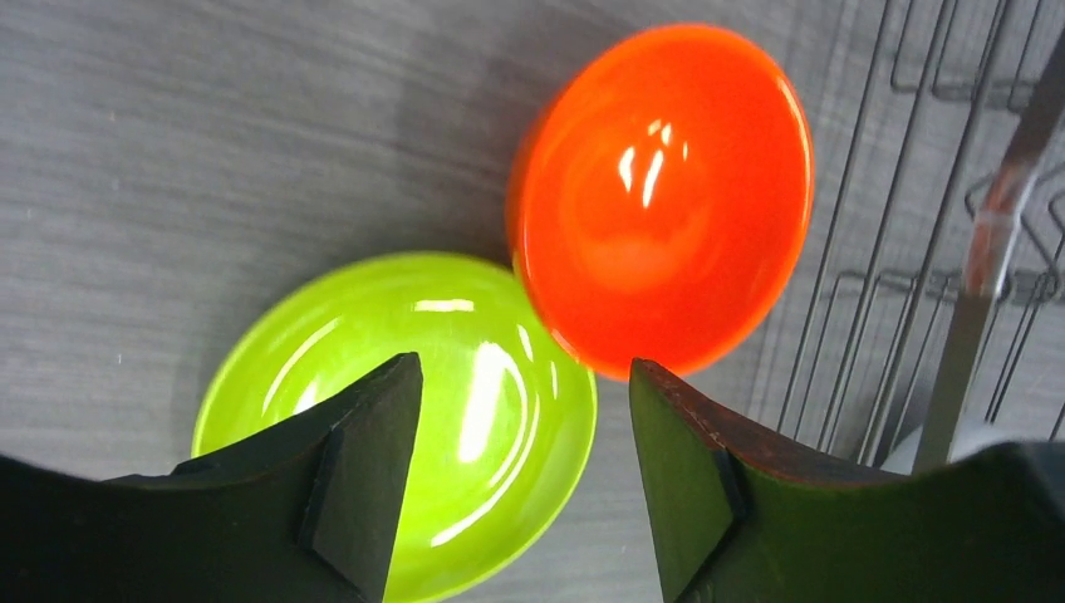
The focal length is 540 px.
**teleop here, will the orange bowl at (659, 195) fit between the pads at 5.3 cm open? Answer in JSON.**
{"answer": false}

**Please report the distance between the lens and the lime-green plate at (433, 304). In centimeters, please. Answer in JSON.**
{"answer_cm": 20.0}

